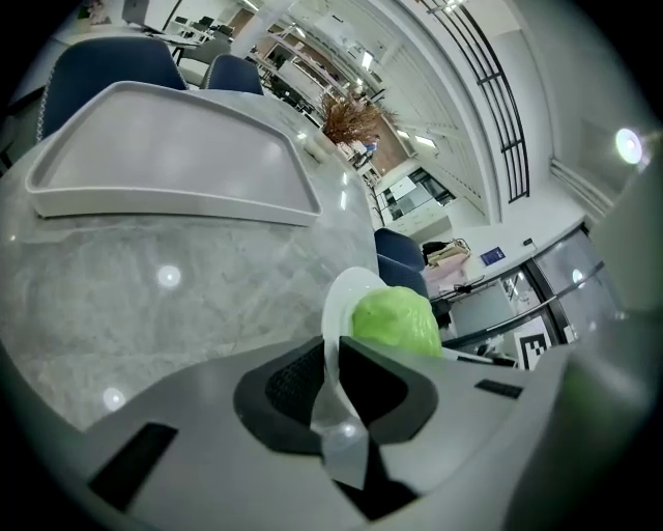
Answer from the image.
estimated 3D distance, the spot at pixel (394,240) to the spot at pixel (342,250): 64 centimeters
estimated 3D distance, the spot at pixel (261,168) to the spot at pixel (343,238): 22 centimeters
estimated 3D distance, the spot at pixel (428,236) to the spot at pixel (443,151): 245 centimeters
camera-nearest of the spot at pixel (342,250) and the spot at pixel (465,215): the spot at pixel (342,250)
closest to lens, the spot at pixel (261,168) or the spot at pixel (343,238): the spot at pixel (261,168)
